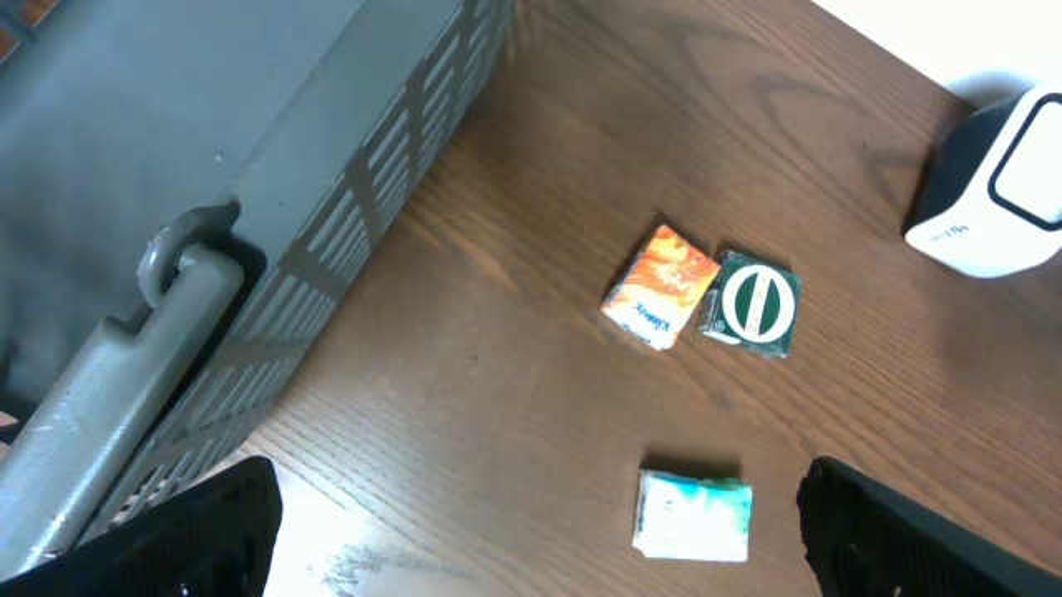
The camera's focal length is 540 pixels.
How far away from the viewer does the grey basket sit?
I'd say 0.175 m.
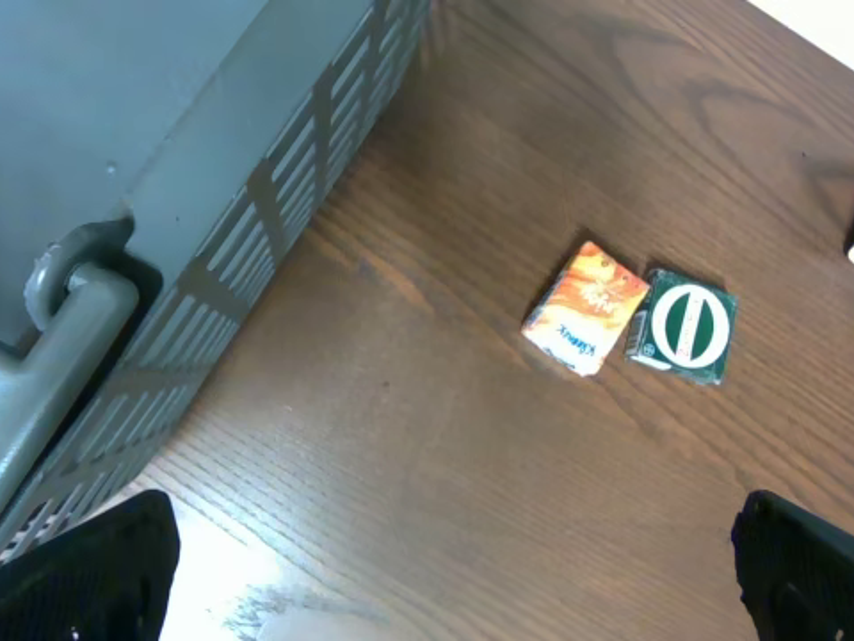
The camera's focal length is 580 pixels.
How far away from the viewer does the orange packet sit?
I'd say 0.371 m.
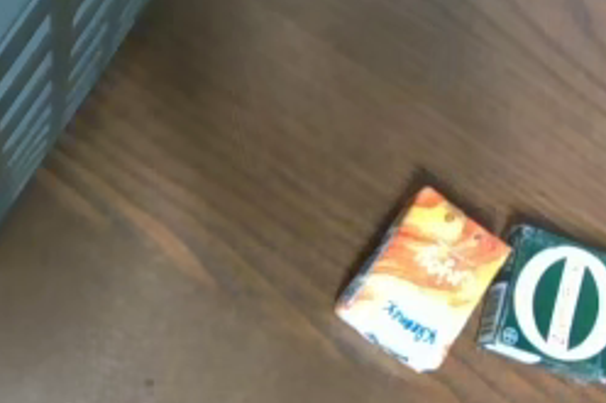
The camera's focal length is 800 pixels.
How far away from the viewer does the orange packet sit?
I'd say 0.369 m.
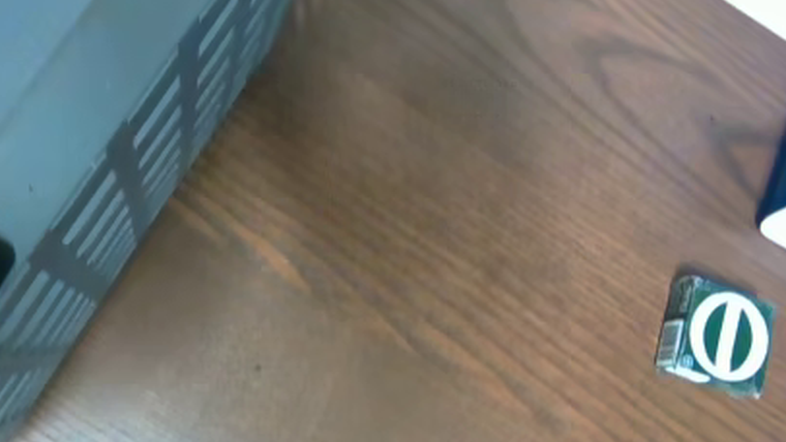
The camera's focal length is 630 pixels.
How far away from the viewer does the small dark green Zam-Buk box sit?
I'd say 0.402 m.
